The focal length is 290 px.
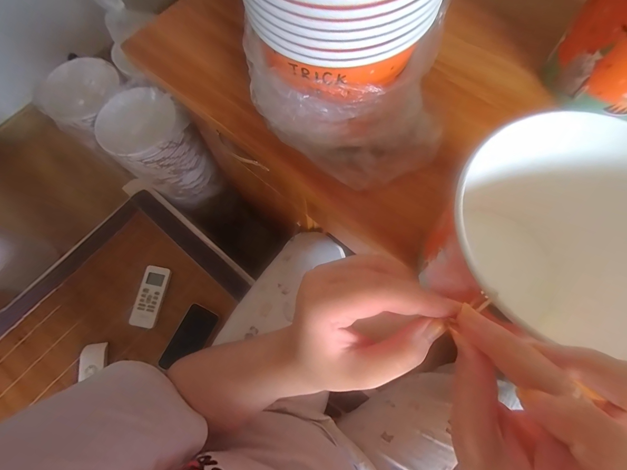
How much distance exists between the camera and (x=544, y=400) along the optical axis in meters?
0.12

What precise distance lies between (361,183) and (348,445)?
366 mm

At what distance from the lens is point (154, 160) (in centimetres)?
60.2

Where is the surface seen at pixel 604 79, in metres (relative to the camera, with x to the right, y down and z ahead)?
(0.306, -0.164, 0.320)

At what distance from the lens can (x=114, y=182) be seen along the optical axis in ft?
4.28

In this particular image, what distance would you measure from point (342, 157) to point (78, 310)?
0.68 m

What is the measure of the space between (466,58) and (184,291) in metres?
0.64

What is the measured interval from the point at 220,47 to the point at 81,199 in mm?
1273

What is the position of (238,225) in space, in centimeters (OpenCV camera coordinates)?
(-27.2, -3.4, 106.5)

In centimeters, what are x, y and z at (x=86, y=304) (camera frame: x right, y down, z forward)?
(-50.8, 15.5, 64.2)

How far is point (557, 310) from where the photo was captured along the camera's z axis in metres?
0.27

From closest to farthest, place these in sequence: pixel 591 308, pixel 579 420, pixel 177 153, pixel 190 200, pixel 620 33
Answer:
pixel 579 420, pixel 591 308, pixel 620 33, pixel 177 153, pixel 190 200

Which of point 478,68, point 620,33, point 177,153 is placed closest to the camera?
point 620,33

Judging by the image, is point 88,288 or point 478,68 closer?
point 478,68

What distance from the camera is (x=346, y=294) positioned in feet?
0.56

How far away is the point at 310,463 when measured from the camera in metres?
0.35

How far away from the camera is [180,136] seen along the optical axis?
59.6cm

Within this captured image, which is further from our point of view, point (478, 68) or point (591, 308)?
point (478, 68)

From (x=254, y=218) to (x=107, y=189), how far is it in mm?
795

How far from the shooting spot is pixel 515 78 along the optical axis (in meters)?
0.38

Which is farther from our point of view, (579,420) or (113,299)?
(113,299)

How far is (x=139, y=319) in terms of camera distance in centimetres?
61.8

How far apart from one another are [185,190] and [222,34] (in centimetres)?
39.7
